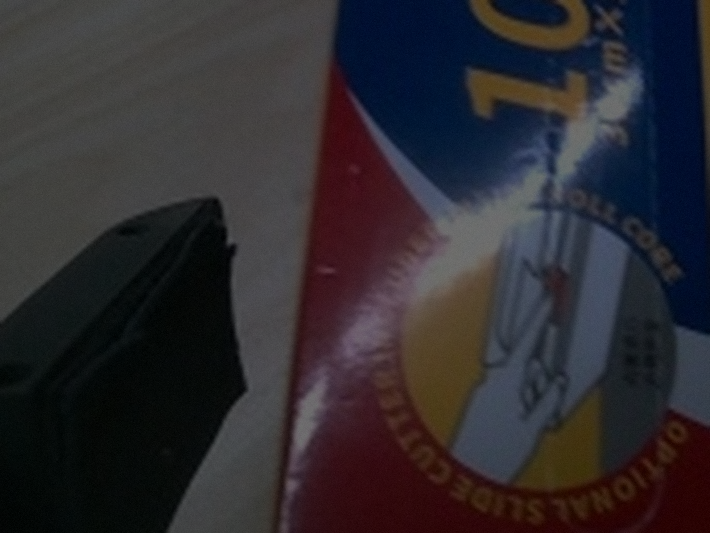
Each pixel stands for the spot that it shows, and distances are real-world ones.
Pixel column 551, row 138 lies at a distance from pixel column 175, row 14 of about 9 centimetres.
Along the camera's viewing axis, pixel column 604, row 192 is 10 centimetres out.
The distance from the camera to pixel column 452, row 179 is 11 centimetres.
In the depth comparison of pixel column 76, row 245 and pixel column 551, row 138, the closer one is pixel column 551, row 138.
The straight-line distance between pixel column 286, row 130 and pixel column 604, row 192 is 7 centimetres.
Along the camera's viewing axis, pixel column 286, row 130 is 16 centimetres out.
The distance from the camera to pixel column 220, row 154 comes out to 16 centimetres.
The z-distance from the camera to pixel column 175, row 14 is 17 centimetres.
